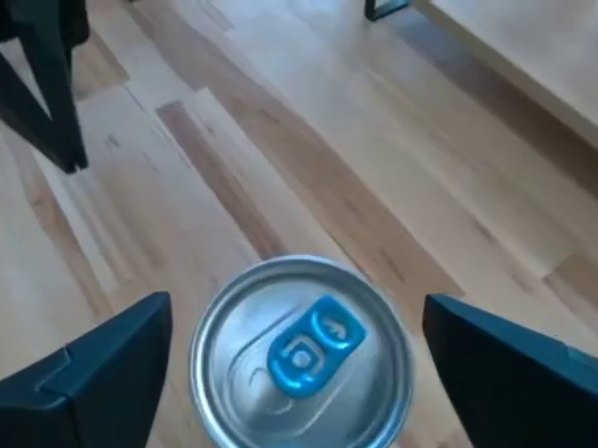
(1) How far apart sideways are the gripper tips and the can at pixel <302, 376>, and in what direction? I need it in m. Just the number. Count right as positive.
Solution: -0.003
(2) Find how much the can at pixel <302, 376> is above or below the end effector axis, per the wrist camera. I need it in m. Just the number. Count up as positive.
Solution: -0.007
